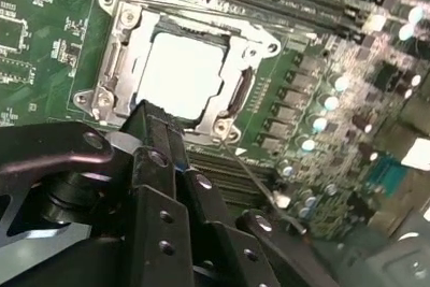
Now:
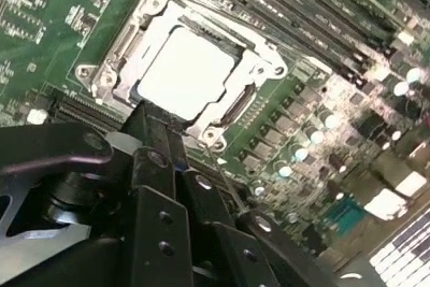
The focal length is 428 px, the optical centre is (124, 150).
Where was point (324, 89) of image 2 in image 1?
[325, 54]
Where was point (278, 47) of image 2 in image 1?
[265, 25]
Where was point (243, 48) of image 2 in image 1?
[228, 36]
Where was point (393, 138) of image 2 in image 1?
[414, 83]
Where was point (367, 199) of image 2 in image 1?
[403, 153]
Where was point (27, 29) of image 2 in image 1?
[19, 73]
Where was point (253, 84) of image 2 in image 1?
[249, 68]
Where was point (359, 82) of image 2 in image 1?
[357, 37]
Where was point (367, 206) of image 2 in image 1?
[404, 161]
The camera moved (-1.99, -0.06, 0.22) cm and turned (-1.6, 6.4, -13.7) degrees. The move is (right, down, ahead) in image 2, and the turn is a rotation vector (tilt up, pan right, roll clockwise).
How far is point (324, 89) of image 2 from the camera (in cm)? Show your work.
Match in image 1: (325, 54)
Lens distortion: small
With the camera's turn undone = (325, 54) rotated by (1.6, -6.4, 13.7) degrees = (288, 89)
Shift in x = 288 - 324 = -36 px
Pixels from centre = 288 - 124 = 164 px
Depth = (focal length * move right - pixels from centre * move ahead) / shift = (428 * (-1.99) - 164 * 0.22) / (-36) = (-851.72 - 36.08) / (-36) = -887.8 / (-36) = 24.7 cm
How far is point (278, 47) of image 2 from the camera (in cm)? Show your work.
Match in image 1: (265, 25)
Lens distortion: small
With the camera's turn undone = (265, 25) rotated by (1.6, -6.4, 13.7) degrees = (241, 47)
Shift in x = 241 - 278 = -37 px
Pixels from centre = 241 - 124 = 117 px
Depth = (focal length * move right - pixels from centre * move ahead) / shift = (428 * (-1.99) - 117 * 0.22) / (-37) = (-851.72 - 25.74) / (-37) = -877.46 / (-37) = 23.7 cm
